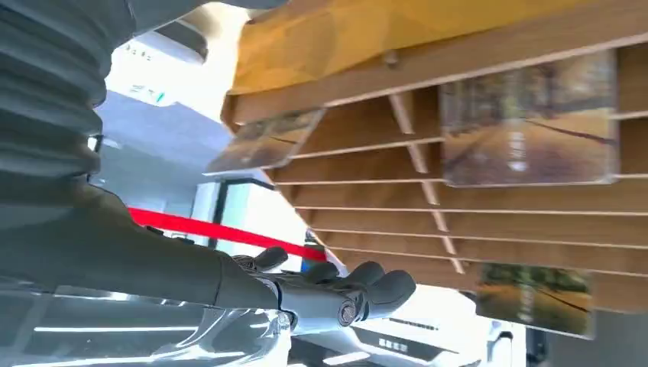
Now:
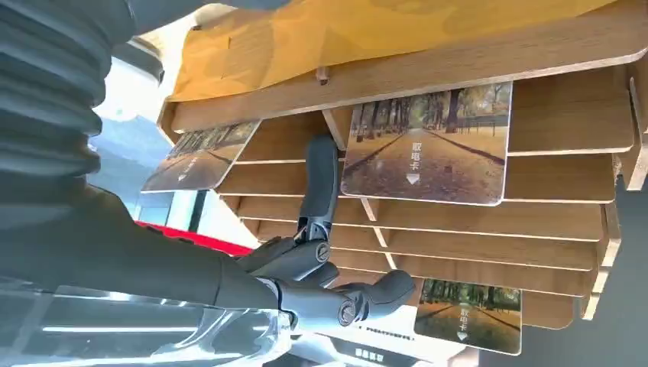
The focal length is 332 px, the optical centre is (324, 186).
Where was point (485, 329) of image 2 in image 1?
[550, 311]
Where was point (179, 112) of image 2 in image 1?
[239, 105]
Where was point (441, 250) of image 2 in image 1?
[504, 232]
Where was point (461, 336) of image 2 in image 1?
[524, 318]
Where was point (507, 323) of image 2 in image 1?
[575, 305]
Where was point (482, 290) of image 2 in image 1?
[546, 272]
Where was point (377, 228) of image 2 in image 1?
[436, 211]
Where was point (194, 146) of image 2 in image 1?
[257, 133]
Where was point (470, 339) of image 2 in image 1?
[534, 321]
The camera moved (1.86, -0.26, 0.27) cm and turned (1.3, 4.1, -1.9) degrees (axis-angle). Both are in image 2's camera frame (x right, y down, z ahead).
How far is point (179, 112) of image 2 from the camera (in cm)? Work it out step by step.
Same point in image 1: (239, 105)
Lens distortion: small
Without the rotation = (239, 105) rotated by (-1.3, -4.1, 1.9) degrees = (216, 108)
Disparity in x = 216 − 179 = 37 px
Pixels from centre = 216 − 324 = -108 px
Depth = (focal length × move right − pixels from centre × move ahead) ÷ disparity = (332 × 1.86 − (-108) × 0.27) ÷ 37 = (617.52 − (-29.16)) ÷ 37 = 646.68 ÷ 37 = 17.5 cm
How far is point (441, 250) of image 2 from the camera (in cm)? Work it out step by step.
Same point in image 1: (504, 232)
Lens distortion: small
Without the rotation = (504, 232) rotated by (-1.3, -4.1, 1.9) degrees = (473, 243)
Disparity in x = 473 − 441 = 32 px
Pixels from centre = 473 − 324 = 149 px
Depth = (focal length × move right − pixels from centre × move ahead) ÷ disparity = (332 × 1.86 − 149 × 0.27) ÷ 32 = (617.52 − 40.23) ÷ 32 = 577.29 ÷ 32 = 18.0 cm
